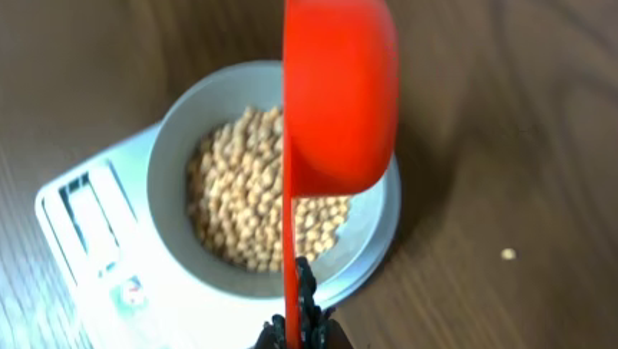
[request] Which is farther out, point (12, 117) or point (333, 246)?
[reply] point (12, 117)
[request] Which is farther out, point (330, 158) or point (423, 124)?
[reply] point (423, 124)
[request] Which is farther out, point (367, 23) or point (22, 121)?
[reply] point (22, 121)
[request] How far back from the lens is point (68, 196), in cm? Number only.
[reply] 29.4
